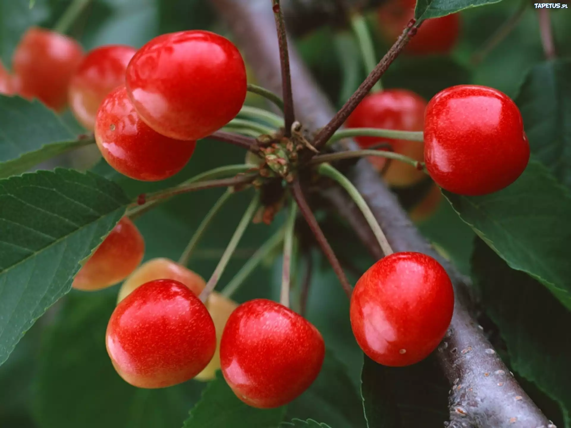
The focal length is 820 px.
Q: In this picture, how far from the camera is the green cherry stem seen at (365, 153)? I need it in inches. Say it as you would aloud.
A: Seven inches.
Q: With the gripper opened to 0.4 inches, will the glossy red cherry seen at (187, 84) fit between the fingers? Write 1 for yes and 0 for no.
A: 0
